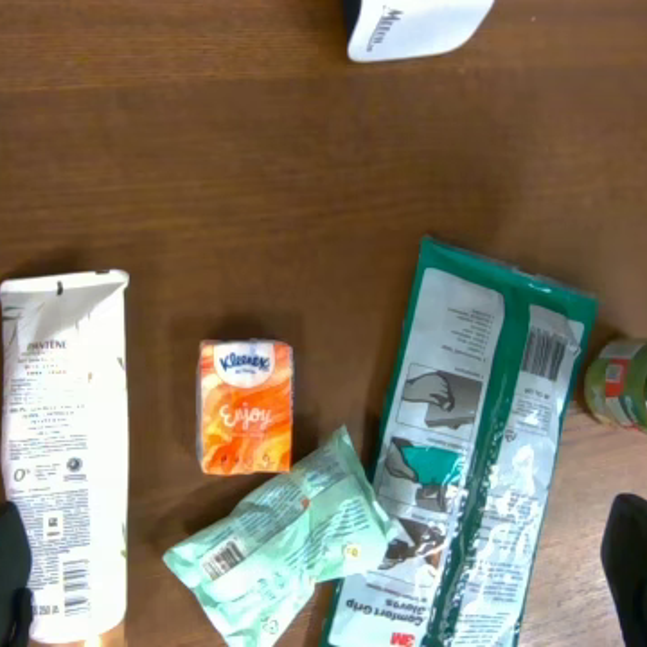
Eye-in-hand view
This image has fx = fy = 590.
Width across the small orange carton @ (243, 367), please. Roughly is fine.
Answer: About 52 millimetres, judging by the image.
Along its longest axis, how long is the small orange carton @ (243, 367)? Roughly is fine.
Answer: It measures roughly 75 millimetres.
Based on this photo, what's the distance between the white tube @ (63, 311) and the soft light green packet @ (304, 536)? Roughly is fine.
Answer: Estimated: 181 millimetres.
